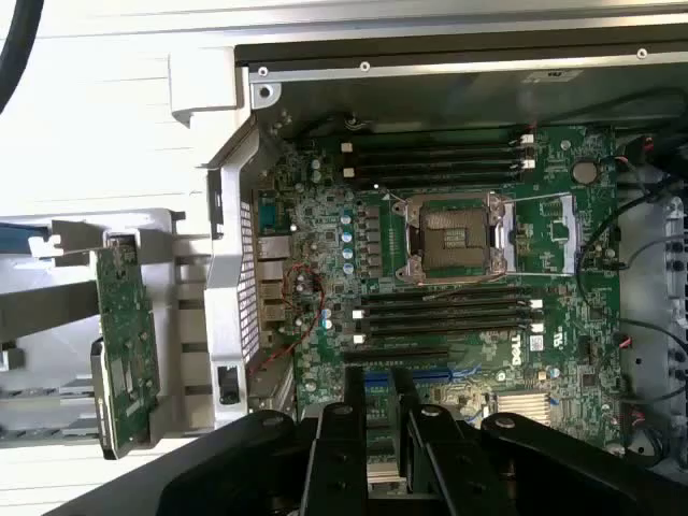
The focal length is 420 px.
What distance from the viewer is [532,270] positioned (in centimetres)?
36.4

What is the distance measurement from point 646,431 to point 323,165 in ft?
1.189

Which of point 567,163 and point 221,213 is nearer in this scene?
point 221,213

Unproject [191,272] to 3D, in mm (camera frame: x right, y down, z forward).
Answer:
(-137, 9, 381)

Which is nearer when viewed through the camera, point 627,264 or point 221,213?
point 221,213

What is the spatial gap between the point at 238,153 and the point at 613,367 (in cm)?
35.9

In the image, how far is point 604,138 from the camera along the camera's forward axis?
0.361 meters

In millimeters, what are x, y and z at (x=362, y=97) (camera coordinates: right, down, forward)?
(11, -98, 251)

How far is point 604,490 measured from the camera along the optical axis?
0.080 metres

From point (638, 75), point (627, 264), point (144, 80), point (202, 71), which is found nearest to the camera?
point (202, 71)

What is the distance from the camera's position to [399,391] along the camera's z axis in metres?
0.130

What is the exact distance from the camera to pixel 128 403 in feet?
1.046

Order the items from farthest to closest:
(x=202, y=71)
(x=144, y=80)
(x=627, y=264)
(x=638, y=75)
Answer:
(x=144, y=80) > (x=627, y=264) > (x=638, y=75) > (x=202, y=71)

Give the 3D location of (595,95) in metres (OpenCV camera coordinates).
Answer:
(0.168, -0.112, 0.280)

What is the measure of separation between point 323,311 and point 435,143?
0.171 metres

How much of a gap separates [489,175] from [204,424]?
0.335 metres

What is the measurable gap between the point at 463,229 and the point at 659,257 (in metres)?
0.178

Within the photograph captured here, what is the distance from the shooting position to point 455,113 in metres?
0.312

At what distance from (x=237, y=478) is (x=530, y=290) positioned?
32.8 centimetres

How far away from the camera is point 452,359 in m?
0.365

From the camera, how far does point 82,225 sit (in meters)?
0.370

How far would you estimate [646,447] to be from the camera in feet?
1.210

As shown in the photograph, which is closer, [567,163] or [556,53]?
[556,53]
